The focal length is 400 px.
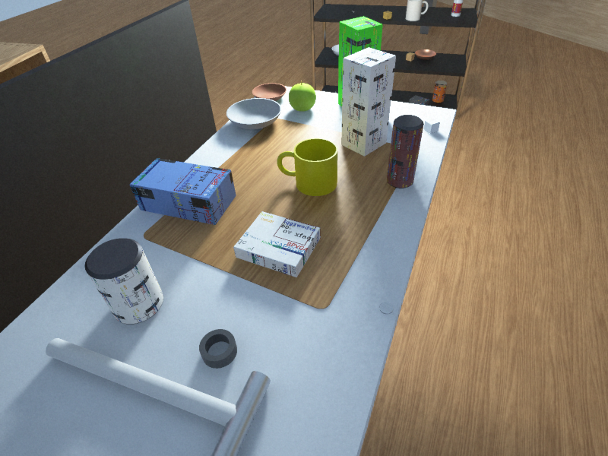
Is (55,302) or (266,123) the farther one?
(266,123)

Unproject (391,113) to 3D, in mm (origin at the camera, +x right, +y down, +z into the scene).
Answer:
(221, -289, 1017)

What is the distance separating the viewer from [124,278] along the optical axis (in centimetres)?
52.3

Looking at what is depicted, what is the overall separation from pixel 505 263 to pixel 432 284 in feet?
1.02

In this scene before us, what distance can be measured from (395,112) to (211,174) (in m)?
0.53

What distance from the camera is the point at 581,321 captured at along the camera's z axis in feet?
4.41

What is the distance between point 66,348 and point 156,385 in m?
0.14

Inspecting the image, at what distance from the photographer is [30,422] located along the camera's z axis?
0.49 m

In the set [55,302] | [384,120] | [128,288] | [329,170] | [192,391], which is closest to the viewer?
[192,391]

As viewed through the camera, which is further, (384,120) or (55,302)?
(384,120)

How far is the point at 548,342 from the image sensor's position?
1.29 m

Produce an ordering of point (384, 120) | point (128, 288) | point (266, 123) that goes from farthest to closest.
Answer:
point (266, 123)
point (384, 120)
point (128, 288)

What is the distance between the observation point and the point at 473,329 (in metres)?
1.34

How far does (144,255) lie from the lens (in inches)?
21.69

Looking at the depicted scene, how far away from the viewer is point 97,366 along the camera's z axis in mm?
515

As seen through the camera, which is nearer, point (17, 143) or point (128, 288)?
point (128, 288)

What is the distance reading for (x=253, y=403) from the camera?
1.550 feet

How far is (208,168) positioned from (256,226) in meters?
0.16

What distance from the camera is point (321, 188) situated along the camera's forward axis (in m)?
0.77

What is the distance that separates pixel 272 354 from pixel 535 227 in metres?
1.52

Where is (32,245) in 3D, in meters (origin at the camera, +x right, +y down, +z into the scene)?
(-0.573, 0.036, 0.850)

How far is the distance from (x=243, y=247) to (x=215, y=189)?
0.13m

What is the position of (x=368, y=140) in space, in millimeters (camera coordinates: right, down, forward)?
(139, -186, 860)
